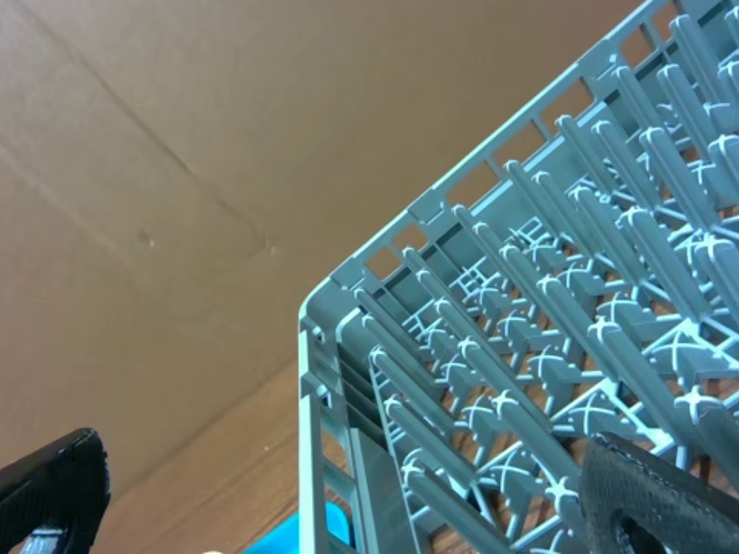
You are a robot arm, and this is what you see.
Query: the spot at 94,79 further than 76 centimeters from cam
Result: no
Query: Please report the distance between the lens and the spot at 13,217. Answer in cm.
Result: around 57.7 centimeters
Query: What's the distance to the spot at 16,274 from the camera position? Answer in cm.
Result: around 60.5 centimeters
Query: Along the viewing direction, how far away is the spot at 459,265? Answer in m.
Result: around 0.479 meters
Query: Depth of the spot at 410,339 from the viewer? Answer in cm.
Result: around 45.3 centimeters
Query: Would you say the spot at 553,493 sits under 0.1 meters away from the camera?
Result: no
